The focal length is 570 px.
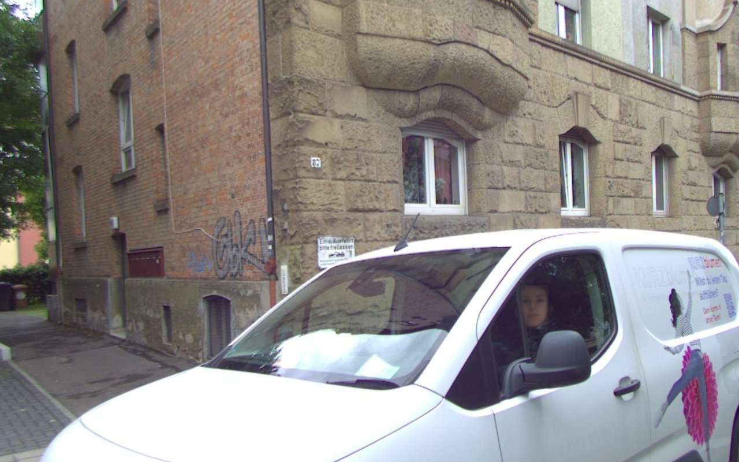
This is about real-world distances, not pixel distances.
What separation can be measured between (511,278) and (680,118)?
14.5m

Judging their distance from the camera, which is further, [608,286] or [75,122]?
[75,122]

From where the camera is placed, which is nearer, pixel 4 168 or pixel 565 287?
pixel 565 287

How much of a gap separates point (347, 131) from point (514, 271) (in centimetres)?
550

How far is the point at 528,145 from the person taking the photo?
33.4 ft

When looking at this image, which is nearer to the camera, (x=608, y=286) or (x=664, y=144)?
(x=608, y=286)

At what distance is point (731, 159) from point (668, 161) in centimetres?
370

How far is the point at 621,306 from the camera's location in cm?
282

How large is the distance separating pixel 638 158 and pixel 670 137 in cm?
182

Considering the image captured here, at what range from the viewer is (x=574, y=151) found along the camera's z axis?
1245 centimetres

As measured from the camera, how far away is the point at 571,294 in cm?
293

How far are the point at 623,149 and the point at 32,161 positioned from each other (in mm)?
15734

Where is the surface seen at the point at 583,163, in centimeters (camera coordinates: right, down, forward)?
(455, -136, 1223)

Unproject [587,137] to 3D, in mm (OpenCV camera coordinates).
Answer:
(4553, -1855, 12030)

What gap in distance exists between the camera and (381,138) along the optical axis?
25.8 ft

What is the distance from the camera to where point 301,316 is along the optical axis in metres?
3.33

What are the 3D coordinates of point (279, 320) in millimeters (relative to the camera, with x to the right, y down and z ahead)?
(-519, 501, 3289)

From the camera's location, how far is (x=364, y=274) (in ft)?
11.3

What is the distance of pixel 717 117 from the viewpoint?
15.3 m

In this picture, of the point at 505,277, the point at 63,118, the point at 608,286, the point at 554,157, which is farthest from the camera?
the point at 63,118

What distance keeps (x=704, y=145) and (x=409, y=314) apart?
48.4 ft

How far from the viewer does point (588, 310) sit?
302 cm

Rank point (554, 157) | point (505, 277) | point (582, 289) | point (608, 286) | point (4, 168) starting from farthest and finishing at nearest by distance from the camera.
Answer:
point (4, 168) > point (554, 157) > point (582, 289) > point (608, 286) > point (505, 277)
